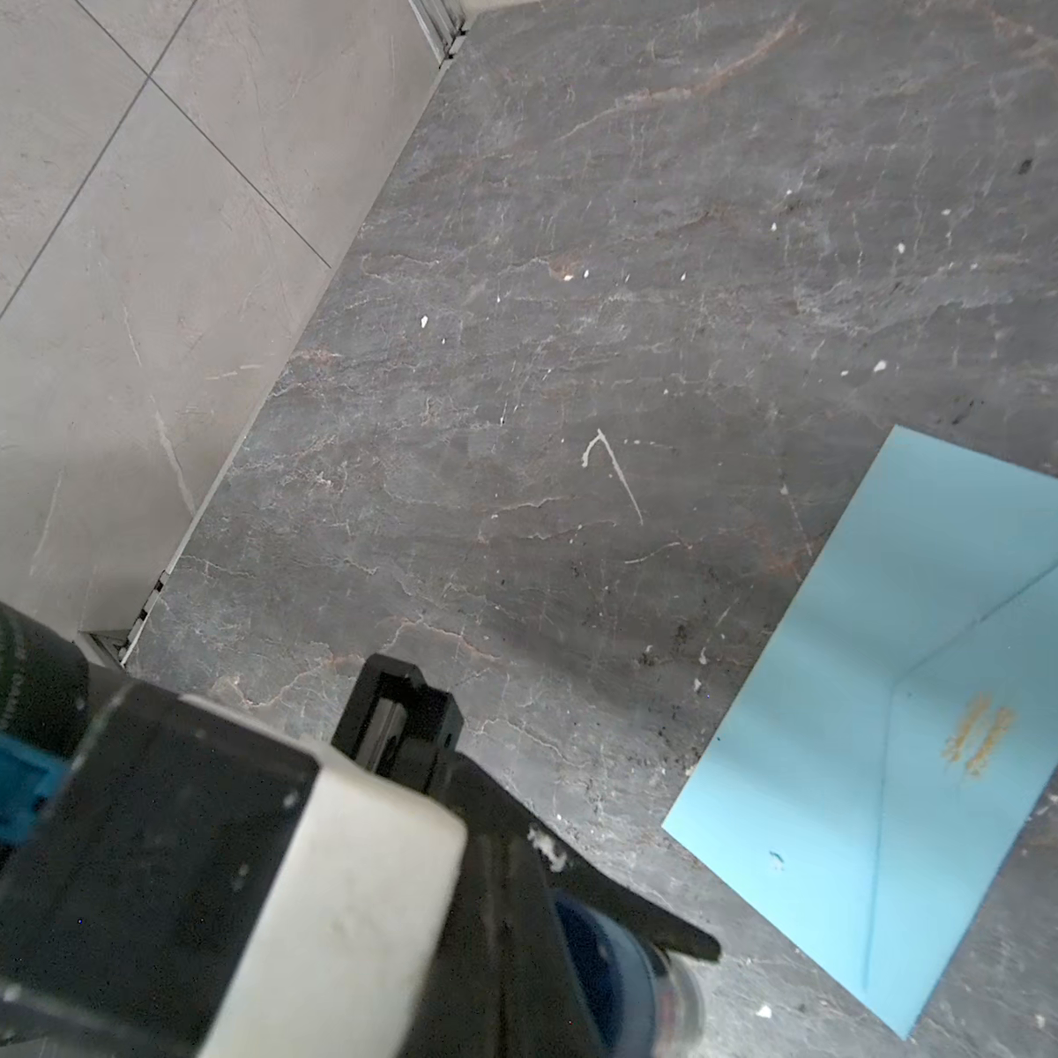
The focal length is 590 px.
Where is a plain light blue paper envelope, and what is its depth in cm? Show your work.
Location: (874, 769)
Opposite edges: (784, 933), (1038, 474)
Span in pixels = sqrt((1038 - 784)^2 + (933 - 474)^2) = 525 px
Physical span ≈ 21.9 cm
Distance from the camera = focal length * physical span / span in pixels = 590 * 21.9 / 525 = 24.6 cm
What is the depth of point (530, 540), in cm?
37.9
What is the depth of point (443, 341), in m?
0.477
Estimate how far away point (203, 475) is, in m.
0.637
